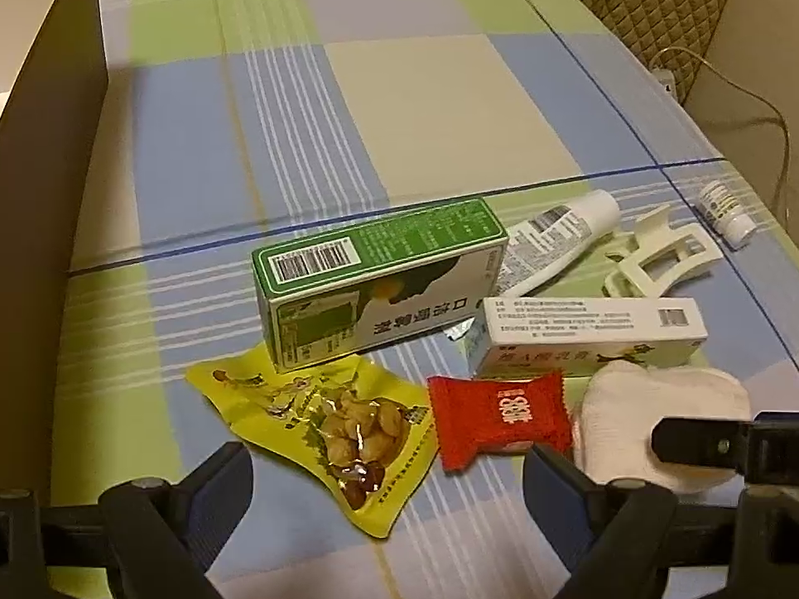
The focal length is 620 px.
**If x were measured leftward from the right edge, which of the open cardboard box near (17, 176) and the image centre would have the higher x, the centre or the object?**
The object.

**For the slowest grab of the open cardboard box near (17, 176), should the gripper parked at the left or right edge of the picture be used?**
Right.

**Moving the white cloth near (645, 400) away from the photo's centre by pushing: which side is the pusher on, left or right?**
Left.

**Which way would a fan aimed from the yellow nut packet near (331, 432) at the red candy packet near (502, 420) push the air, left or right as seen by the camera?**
Right.

